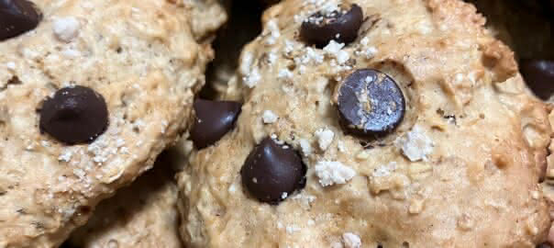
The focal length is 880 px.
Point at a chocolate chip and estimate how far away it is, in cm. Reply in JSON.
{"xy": [74, 115], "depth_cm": 13.0}
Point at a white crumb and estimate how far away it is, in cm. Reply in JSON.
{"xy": [333, 173], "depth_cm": 13.1}
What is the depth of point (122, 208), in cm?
15.1
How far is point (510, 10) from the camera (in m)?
0.17
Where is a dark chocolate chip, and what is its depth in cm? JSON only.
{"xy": [370, 103], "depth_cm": 13.0}
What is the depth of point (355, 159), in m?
0.13
